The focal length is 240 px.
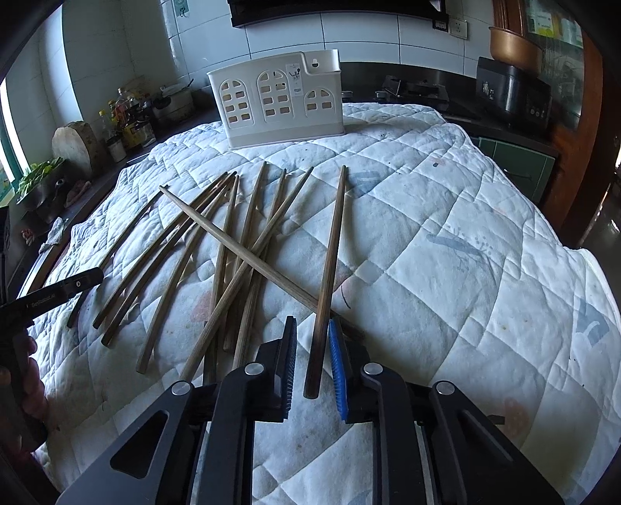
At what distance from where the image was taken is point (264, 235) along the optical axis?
0.605 feet

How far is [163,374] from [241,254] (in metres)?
0.100

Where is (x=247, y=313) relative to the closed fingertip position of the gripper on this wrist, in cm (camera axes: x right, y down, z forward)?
(-3.9, -0.6, 1.4)

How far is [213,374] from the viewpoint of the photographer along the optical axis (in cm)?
12.1

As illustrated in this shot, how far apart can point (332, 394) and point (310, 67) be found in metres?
0.416

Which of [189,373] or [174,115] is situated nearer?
[189,373]

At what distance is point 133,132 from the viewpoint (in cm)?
62.7

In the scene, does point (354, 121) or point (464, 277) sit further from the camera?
point (354, 121)

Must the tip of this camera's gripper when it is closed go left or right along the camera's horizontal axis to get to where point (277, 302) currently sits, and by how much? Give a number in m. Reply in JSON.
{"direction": "left", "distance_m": 0.022}

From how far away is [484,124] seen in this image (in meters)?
0.467

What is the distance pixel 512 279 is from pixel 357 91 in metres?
0.873

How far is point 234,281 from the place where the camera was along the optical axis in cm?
15.2

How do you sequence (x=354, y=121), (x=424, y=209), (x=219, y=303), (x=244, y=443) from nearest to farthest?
1. (x=244, y=443)
2. (x=219, y=303)
3. (x=424, y=209)
4. (x=354, y=121)

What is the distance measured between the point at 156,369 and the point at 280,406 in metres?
0.116

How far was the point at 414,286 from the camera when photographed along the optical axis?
0.484 ft

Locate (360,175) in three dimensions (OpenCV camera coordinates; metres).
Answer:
(0.055, -0.097, 0.243)

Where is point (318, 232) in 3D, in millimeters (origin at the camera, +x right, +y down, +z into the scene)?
(8, -26, 192)

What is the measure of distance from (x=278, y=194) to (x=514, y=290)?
22.8 centimetres

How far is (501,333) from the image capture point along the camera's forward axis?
113mm

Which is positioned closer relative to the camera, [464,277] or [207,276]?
[464,277]

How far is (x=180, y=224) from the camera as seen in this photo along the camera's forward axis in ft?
0.741

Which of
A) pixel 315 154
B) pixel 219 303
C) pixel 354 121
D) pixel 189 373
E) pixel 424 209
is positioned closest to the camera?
pixel 189 373

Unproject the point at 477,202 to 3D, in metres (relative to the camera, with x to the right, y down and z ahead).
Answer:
(0.174, -0.065, 0.197)

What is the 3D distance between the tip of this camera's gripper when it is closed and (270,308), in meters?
0.035

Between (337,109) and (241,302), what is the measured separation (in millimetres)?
305

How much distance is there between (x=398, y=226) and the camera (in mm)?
185

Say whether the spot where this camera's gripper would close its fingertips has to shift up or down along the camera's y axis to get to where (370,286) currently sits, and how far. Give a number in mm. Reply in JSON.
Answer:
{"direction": "up", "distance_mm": 22}
